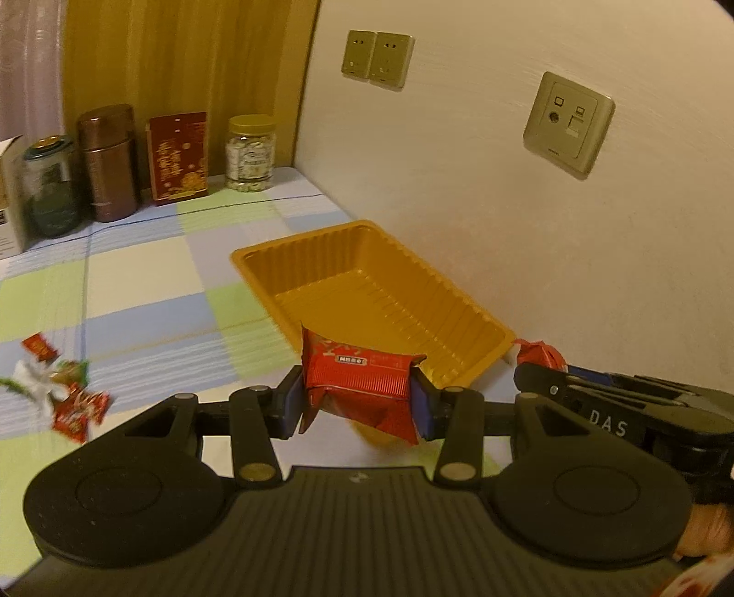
lens-to-table near (152, 285) distance: 402 millimeters
nearest pick (the red sweet near (535, 354), the brown tin near (108, 161)): the red sweet
direct distance the red sweet near (535, 354)–the orange tray near (367, 294): 290 millimeters
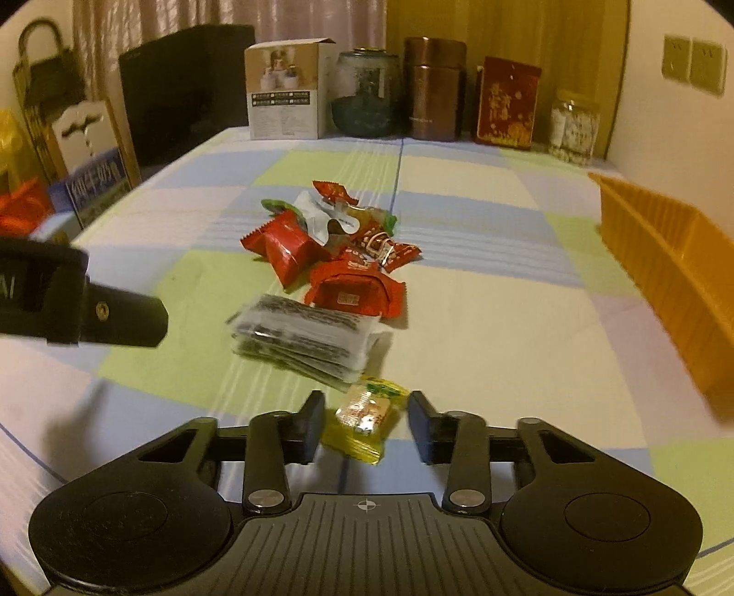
lens-to-tablecloth near (481, 330) distance: 212 millimeters
nearest pick (pixel (187, 363), the yellow candy near (364, 419)): the yellow candy near (364, 419)
direct distance the white-green wrapper near (321, 216)–the seaweed packs near (304, 341): 136 millimeters
